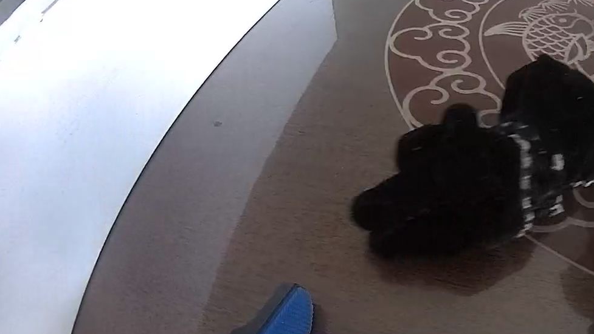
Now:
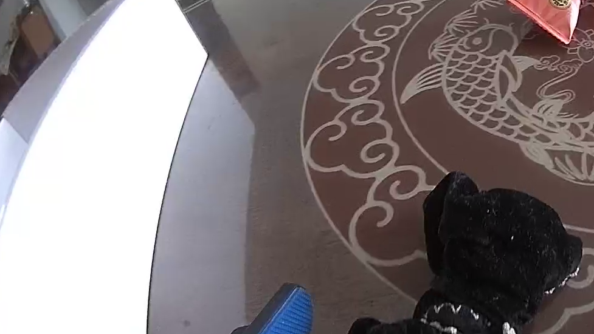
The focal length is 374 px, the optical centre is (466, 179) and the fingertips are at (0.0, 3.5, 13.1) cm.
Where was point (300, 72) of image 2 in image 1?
out of view
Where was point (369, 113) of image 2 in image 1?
[455, 32]
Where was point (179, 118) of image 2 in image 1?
out of view
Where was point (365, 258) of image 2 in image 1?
[410, 119]
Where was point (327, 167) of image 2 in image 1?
[404, 54]
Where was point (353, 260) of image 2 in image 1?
[399, 117]
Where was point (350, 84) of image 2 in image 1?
[446, 11]
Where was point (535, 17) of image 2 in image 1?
out of view
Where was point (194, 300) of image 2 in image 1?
[236, 108]
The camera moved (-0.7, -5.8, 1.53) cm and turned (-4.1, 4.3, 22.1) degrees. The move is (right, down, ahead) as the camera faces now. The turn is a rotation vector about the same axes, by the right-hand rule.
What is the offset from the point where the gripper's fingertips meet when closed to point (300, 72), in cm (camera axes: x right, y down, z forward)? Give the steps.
Same point in image 1: out of view, so can't triangulate
Depth ≈ 22.5 cm
Right of the camera ≈ -11.1 cm
Down from the camera ≈ -7.2 cm
Offset = (right, down, depth) - fingertips = (-11.1, -7.2, 22.5) - (0.0, 3.5, 13.1) = (-11.1, -10.7, 9.4) cm
Is that point where the fingertips would close? no
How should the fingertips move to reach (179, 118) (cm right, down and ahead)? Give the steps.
Same point in image 1: out of view, so can't triangulate
Depth ≈ 21.2 cm
Right of the camera ≈ -21.0 cm
Down from the camera ≈ -4.5 cm
Offset = (right, down, depth) - fingertips = (-21.0, -4.5, 21.2) - (0.0, 3.5, 13.1) = (-21.0, -8.0, 8.1) cm
Is that point where the fingertips would close? no
